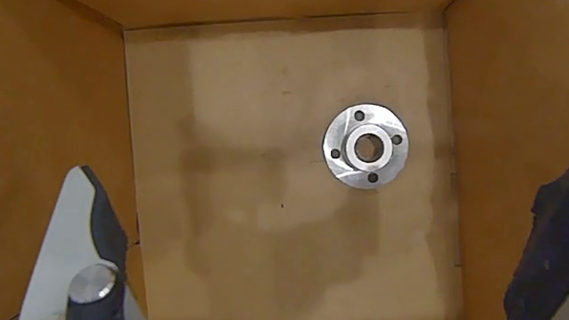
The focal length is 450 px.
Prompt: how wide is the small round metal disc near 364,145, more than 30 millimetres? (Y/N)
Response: Y.

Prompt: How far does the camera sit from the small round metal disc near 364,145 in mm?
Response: Looks like 298 millimetres.

